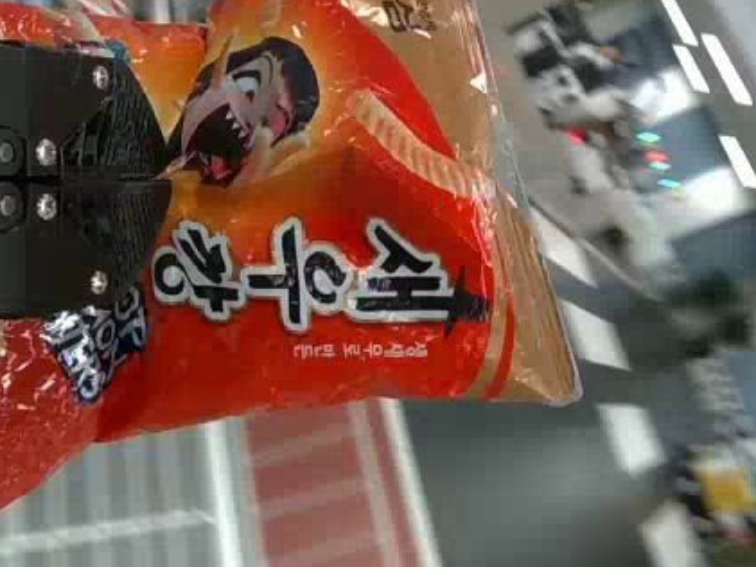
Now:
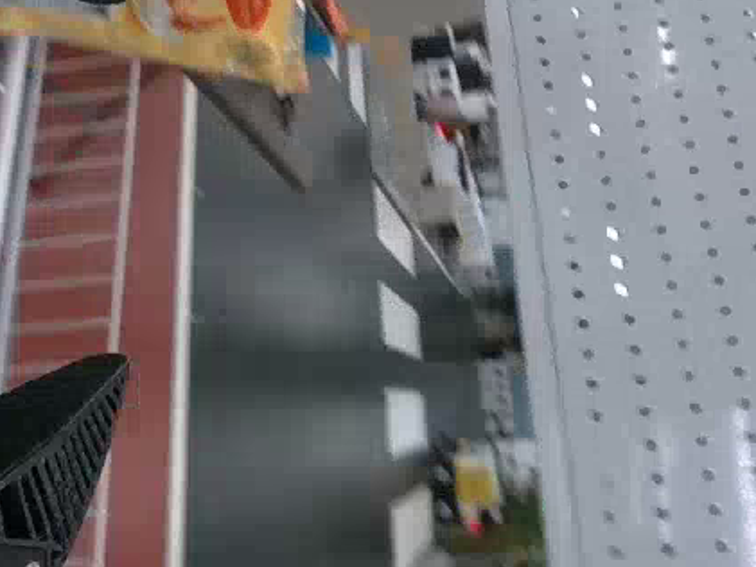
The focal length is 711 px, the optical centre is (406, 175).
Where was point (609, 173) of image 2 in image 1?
out of view
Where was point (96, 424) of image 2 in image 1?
on the gripper
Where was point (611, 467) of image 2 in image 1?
out of view
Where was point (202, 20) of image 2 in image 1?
out of view
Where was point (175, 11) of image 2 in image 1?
out of view
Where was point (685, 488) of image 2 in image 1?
out of view
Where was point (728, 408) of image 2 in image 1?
out of view
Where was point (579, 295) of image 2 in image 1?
out of view
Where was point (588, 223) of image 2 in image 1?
out of view
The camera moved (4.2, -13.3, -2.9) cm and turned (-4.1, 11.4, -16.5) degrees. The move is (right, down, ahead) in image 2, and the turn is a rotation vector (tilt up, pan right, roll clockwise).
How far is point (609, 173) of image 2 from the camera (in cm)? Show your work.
Same point in image 1: out of view, so can't triangulate
Depth ~ 40.9 cm
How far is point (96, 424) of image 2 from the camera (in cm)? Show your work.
Same point in image 1: it moves with the camera, so can't triangulate
Depth ~ 13.1 cm
